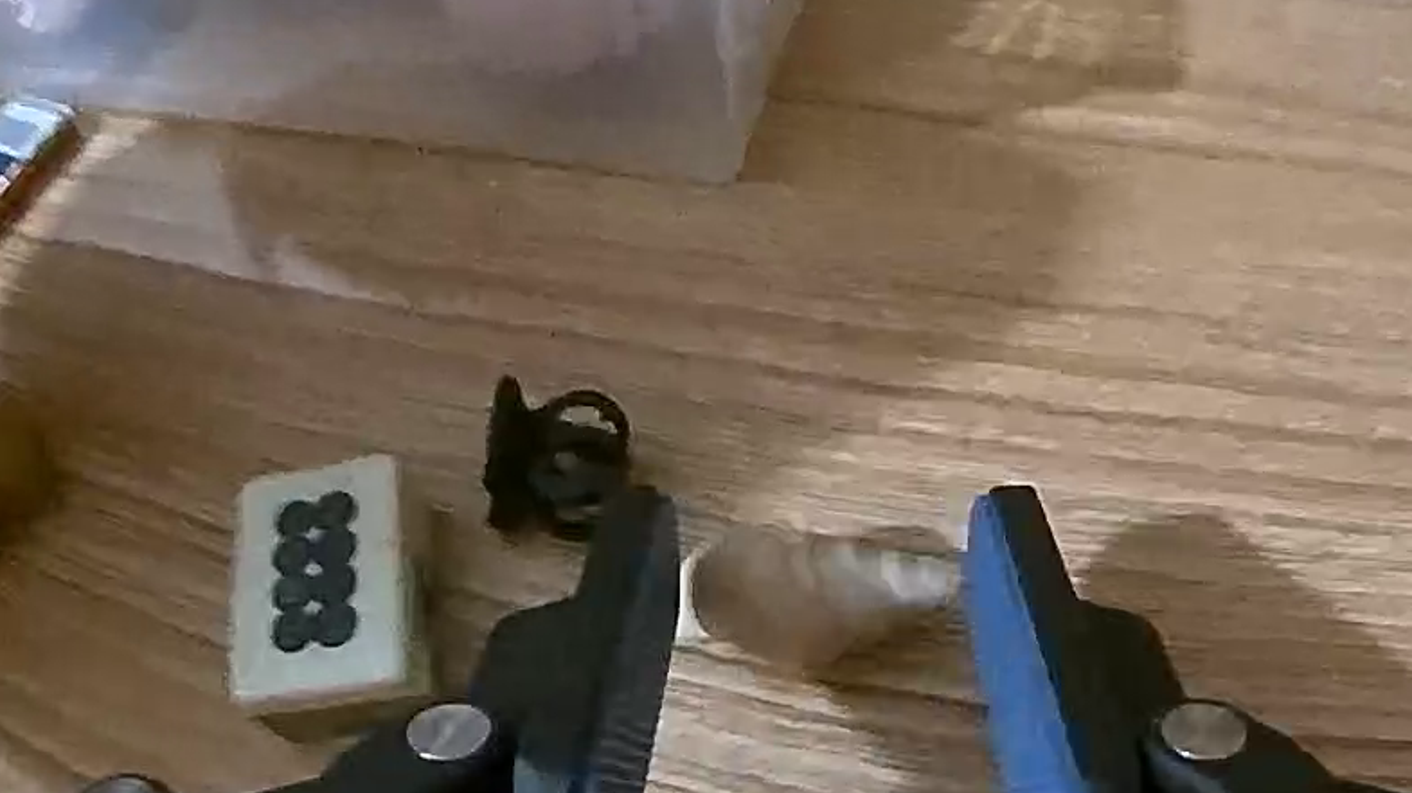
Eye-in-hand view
How far off is the black clip at (556, 463) from whoever took this picture? Tell me briefly.
Roughly 15 centimeters.

Does the black clip at (556, 463) measure less than 4 centimeters from side to side? (yes/no)
yes

